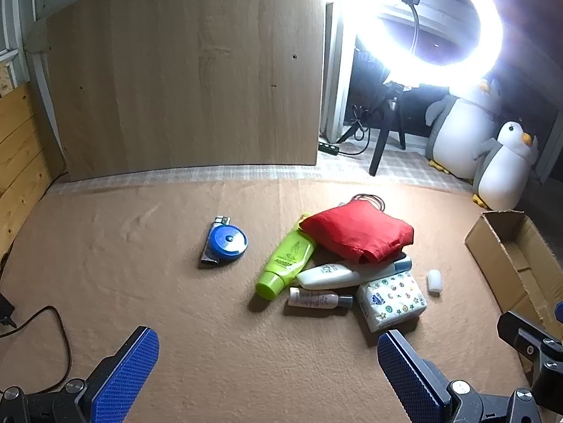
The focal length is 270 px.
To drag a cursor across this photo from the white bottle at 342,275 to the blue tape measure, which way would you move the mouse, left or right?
left

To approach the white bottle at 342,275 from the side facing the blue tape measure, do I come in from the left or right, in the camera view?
left

